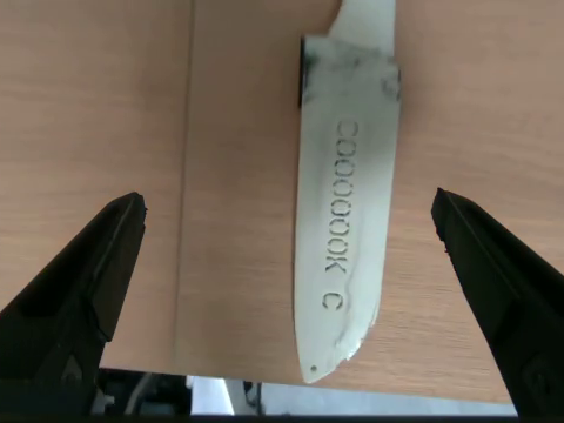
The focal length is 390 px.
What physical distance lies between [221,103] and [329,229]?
0.085 metres

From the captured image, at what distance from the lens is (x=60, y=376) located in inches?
2.67

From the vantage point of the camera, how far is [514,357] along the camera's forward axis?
87 millimetres

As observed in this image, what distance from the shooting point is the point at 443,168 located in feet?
0.664

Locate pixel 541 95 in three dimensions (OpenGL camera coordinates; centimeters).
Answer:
(13.2, 5.9, -20.2)

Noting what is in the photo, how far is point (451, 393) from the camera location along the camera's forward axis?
0.697ft

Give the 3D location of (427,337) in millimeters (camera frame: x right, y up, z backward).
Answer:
(78, -68, -210)

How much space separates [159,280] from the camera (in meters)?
0.203

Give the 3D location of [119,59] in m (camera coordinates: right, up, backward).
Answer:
(-0.085, 0.080, -0.195)

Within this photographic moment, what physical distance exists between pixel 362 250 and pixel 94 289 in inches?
5.41

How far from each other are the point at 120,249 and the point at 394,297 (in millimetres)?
153

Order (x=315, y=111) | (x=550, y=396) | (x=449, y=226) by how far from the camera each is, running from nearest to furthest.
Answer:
(x=550, y=396) < (x=449, y=226) < (x=315, y=111)

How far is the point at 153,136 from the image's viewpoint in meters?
0.198

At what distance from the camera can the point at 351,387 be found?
0.697ft

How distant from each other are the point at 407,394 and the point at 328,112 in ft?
0.527

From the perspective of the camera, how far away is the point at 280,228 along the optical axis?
0.202 m

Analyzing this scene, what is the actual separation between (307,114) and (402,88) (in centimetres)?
5.2

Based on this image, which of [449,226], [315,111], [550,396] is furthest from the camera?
[315,111]

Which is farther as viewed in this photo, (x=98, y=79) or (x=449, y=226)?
(x=98, y=79)

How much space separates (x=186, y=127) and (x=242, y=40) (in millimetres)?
53

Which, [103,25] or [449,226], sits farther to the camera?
[103,25]

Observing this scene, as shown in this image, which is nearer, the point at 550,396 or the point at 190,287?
the point at 550,396

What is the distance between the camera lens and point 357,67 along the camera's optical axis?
18.4 centimetres
